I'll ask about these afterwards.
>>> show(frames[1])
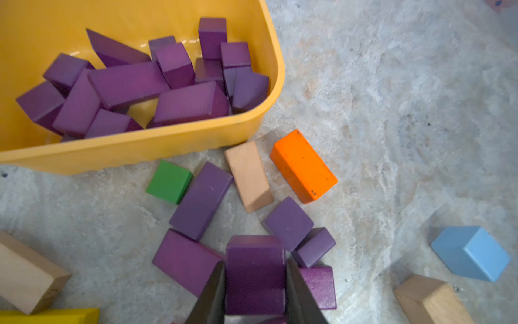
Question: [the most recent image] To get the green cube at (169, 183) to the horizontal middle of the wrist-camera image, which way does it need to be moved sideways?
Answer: right

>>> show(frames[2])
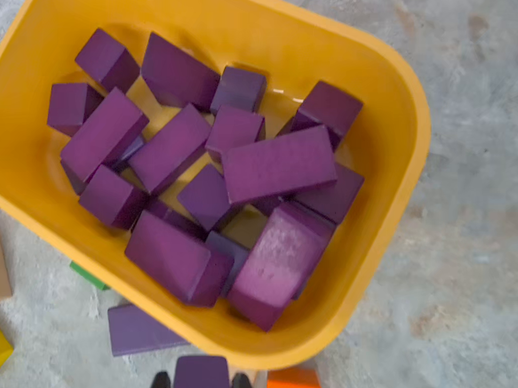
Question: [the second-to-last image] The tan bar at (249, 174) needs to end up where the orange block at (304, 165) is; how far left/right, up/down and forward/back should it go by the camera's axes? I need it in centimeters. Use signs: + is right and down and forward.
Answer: 5.0, -0.8, -0.9

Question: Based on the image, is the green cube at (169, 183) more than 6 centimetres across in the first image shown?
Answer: nope

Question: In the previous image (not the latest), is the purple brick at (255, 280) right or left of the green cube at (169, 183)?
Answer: right

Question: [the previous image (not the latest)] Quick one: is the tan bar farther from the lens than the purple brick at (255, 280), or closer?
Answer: farther

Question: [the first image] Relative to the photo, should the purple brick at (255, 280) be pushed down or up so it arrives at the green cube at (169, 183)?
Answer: up

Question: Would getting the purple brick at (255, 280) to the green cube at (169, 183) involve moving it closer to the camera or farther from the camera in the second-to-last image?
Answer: farther

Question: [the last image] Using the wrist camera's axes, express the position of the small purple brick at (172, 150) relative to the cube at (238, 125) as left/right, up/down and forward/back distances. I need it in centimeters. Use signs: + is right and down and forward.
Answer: -4.1, 1.3, 1.0

